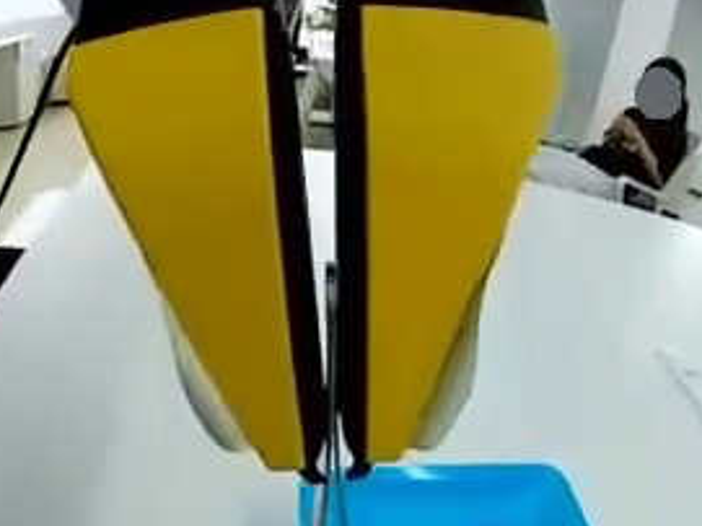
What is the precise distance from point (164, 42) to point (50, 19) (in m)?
4.882

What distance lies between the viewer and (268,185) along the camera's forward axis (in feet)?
0.168

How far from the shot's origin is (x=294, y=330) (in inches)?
2.06

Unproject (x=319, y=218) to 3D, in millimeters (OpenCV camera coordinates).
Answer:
(-31, -46, 562)

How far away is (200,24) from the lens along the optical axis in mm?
52

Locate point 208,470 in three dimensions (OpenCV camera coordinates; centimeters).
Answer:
(-7.3, 10.3, 25.8)

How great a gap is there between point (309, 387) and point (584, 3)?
16.025 ft

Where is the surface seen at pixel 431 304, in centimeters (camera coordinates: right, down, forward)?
(0.8, 0.4, 5.2)

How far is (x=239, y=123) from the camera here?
0.168 feet

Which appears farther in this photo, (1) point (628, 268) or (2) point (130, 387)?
(1) point (628, 268)

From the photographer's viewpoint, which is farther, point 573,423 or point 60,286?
point 60,286

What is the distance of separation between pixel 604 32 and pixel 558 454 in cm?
474.0

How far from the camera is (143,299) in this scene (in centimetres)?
39.0

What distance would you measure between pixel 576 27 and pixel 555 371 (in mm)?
4534

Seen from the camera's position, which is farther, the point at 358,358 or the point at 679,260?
the point at 679,260

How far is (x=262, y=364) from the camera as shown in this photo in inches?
2.02

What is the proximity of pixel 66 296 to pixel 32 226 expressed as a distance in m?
2.128

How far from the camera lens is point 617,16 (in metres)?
3.957

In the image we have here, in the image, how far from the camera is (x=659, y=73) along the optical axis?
2.108 metres

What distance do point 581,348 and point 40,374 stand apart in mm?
411

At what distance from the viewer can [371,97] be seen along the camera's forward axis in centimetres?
5.2

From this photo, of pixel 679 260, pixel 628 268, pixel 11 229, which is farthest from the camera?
pixel 11 229

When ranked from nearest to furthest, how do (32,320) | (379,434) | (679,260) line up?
(379,434), (32,320), (679,260)
